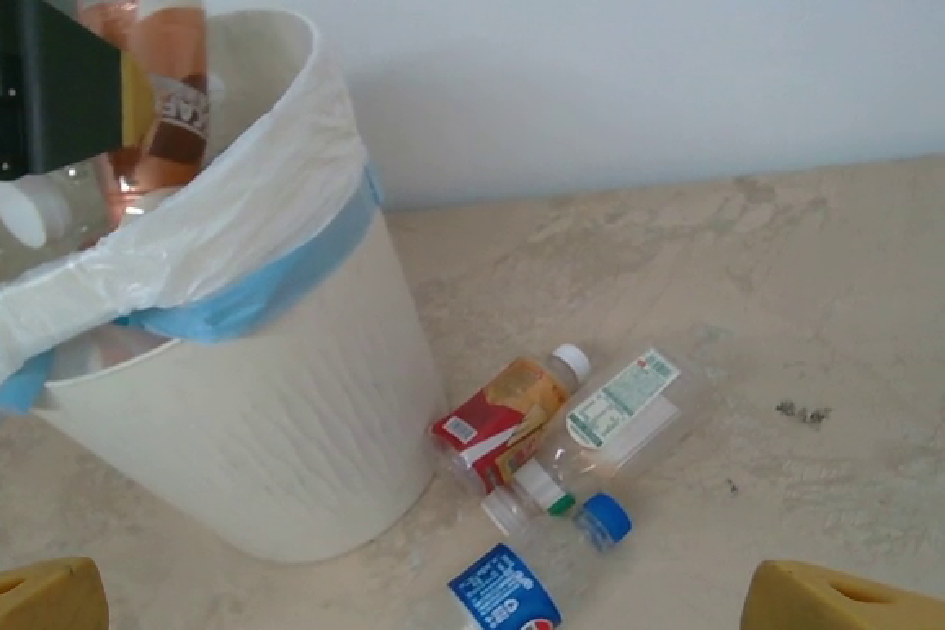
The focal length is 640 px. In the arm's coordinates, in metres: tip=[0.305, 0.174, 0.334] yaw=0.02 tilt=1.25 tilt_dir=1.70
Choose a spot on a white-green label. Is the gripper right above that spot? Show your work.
White-green label: pixel (619, 412)
Where the gripper would land: below the picture
Error right in the picture ~ 0.044 m
Error up in the picture ~ 0.214 m
Picture right, in the arm's axes = (cos(yaw), sin(yaw)) = (cos(0.02), sin(0.02)) = (1.000, 0.020)
Picture up, in the arm's axes = (-sin(yaw), cos(yaw)) = (-0.020, 1.000)
Move = error right * picture right + error up * picture up = 0.044 * (1.000, 0.020) + 0.214 * (-0.020, 1.000) = (0.040, 0.215) m
Target = tip + move = (0.305, 0.174) + (0.040, 0.215) = (0.345, 0.389) m
Distance to move = sqrt(0.040**2 + 0.215**2) = 0.219 m
Lined up (within 0.02 m)? 0.219 >= 0.02, so no
